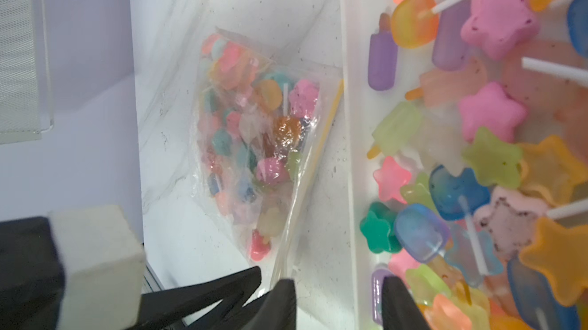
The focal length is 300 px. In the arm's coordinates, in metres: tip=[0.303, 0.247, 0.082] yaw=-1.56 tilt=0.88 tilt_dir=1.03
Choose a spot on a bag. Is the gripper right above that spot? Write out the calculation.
Bag: at (255, 149)
Going straight down, the gripper lands at: (418, 246)
Offset right in the image ~ -0.138 m
Offset up in the image ~ 0.025 m
Image right, in the arm's axes = (cos(yaw), sin(yaw)) = (cos(-1.56), sin(-1.56)) = (0.011, -1.000)
Image up, in the arm's axes = (-sin(yaw), cos(yaw)) = (1.000, 0.011)
Move = offset right * image right + offset up * image up = -0.138 * (0.011, -1.000) + 0.025 * (1.000, 0.011) = (0.023, 0.138) m
Goal = tip + move = (0.303, 0.247) + (0.023, 0.138) = (0.326, 0.385) m
Distance to move = sqrt(0.023**2 + 0.138**2) = 0.140 m
Lined up (within 0.02 m)? 0.140 >= 0.02, so no
